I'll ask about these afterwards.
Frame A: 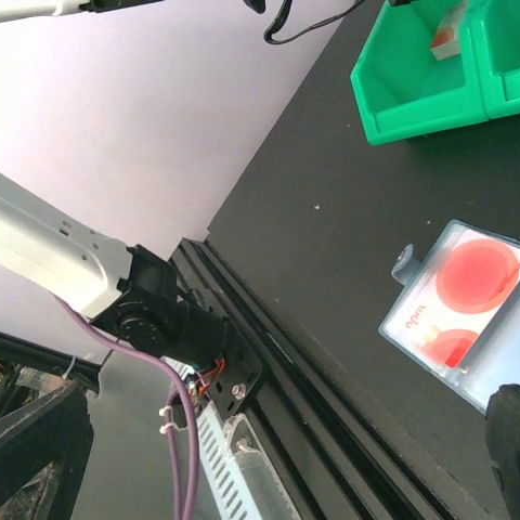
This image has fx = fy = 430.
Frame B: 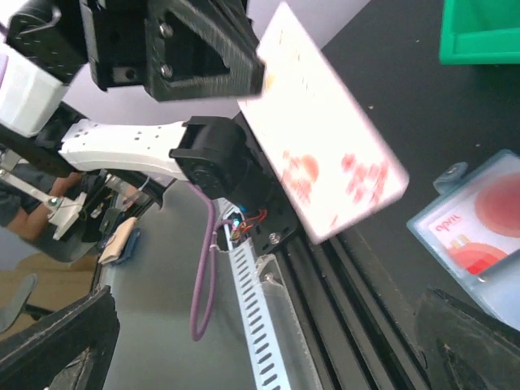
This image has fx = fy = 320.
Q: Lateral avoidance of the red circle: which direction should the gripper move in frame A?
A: Left
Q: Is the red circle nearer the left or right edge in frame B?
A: Right
